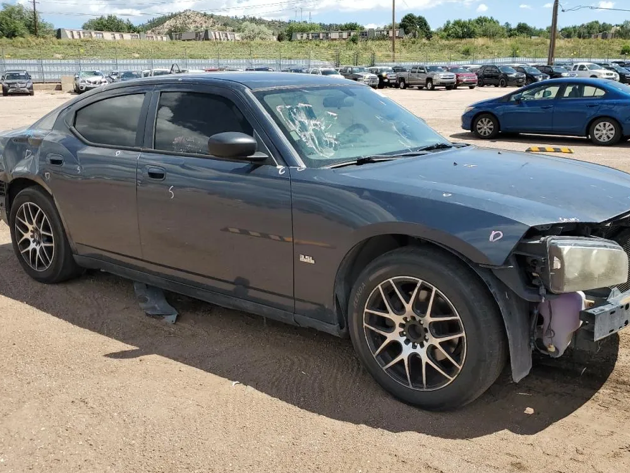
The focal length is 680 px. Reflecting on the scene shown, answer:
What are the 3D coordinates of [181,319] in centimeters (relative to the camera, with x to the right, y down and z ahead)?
(-98, 61, 495)

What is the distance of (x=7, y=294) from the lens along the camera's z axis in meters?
5.56

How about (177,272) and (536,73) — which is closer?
(177,272)

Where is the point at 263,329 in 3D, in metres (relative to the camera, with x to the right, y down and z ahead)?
(-0.36, 0.65, 4.75)

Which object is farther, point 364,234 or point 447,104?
point 447,104

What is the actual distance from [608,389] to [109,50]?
7427 centimetres

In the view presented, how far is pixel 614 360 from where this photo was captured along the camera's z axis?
13.5 ft

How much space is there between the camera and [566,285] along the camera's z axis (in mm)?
3080

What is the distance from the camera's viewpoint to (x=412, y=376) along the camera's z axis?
3584 millimetres

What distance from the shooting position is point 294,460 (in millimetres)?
3176

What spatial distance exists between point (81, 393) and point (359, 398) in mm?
1582

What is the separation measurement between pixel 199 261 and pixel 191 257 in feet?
0.24

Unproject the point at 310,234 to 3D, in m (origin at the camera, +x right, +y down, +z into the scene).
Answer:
(-0.02, -0.01, 3.78)

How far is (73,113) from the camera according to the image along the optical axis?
5.38 meters

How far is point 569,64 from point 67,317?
51488mm

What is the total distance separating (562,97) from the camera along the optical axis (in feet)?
51.8

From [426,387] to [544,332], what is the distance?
0.66 m

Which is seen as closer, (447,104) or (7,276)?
(7,276)

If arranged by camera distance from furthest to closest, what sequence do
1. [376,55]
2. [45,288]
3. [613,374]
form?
1. [376,55]
2. [45,288]
3. [613,374]

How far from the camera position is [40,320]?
4.99m

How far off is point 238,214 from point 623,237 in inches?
88.5

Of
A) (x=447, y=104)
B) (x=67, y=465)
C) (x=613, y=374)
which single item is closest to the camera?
(x=67, y=465)

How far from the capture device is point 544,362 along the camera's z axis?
413 cm
